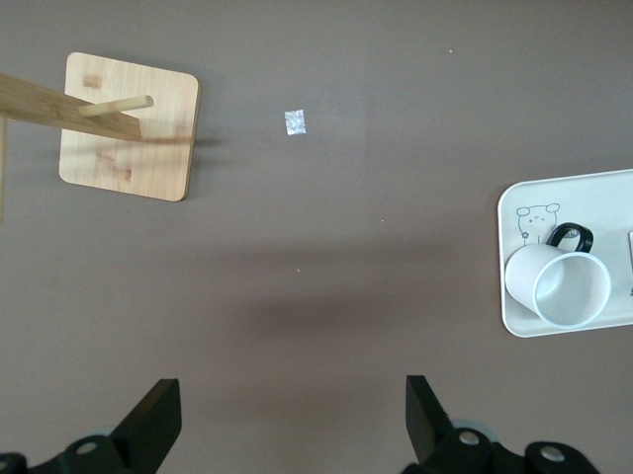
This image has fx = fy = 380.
Say whether the small scrap at <295, 122> is left of the gripper. (Y/N)
Y
How far to go forward till I'm level with the rack at <129, 137> (centimeters)? A rough figure will do. Number only.
31
Find the gripper displacement, left-right and up-down in the camera view, that aligns it with the rack at <129, 137>. I need it in centimeters. A rough figure will do.
22 left, 16 up
Would moving the gripper 73 cm in its pointing direction leave it still before the small scrap at <295, 122>? (Y/N)
N
How far do you have to raise or lower the gripper, in its own frame, to point straight at the small scrap at <295, 122> (centimeters)? A rough figure will do.
18 up
